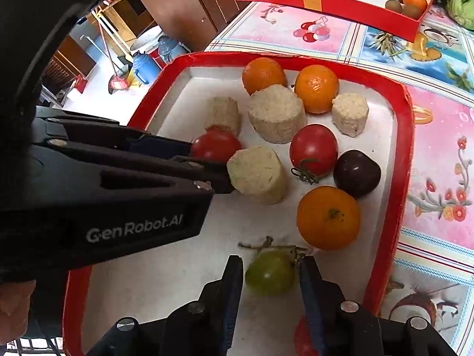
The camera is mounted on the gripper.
More than 6 centimeters wide: is that true of the orange at (327,213)? Yes or no?
Answer: No
Of the orange at (327,213) and the red-rimmed tray at (194,78), which sits deeper in the scene?
Answer: It would be the red-rimmed tray.
Estimate depth: the green fruit.
Answer: Around 10.7 centimeters.
